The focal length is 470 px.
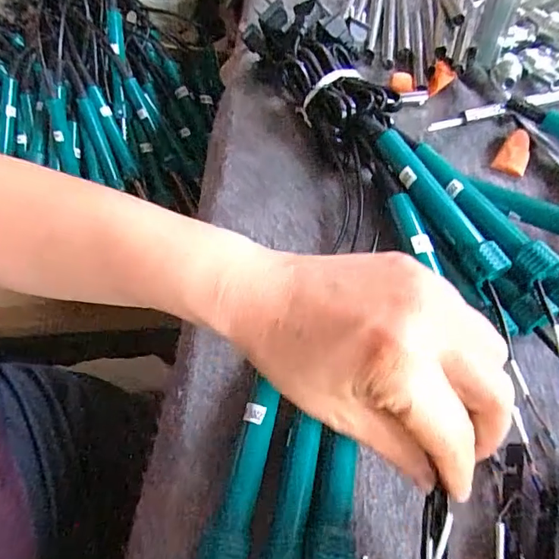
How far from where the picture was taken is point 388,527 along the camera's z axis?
0.811 ft

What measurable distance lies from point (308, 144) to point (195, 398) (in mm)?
217

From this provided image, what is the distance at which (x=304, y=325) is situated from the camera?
0.195 metres

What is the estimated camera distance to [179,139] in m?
0.615

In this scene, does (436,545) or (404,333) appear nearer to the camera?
(404,333)

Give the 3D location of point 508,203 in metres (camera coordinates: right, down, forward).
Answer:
(0.157, -0.052, 0.323)

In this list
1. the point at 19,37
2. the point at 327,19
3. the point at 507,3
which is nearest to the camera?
the point at 507,3

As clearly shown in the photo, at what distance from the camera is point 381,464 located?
0.264 meters

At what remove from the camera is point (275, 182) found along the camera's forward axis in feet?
1.209

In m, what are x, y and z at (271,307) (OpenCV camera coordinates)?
(-0.003, 0.012, 0.205)

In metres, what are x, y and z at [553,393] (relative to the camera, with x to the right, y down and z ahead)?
(0.161, 0.067, 0.277)

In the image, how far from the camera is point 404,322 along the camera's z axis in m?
0.178

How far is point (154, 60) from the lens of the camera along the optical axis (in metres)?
0.638

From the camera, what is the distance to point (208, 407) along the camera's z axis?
28.7 centimetres

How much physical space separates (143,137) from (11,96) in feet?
0.568

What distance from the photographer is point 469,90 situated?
40.0 centimetres

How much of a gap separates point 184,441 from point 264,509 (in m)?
0.065

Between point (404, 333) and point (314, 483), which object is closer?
point (404, 333)

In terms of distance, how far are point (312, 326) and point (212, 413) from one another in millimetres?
123

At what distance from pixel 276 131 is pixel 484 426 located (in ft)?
0.927

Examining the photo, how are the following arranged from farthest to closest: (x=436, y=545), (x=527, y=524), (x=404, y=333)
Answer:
1. (x=527, y=524)
2. (x=436, y=545)
3. (x=404, y=333)

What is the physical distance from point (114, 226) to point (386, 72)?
11.97 inches

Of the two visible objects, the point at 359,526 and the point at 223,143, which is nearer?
the point at 359,526
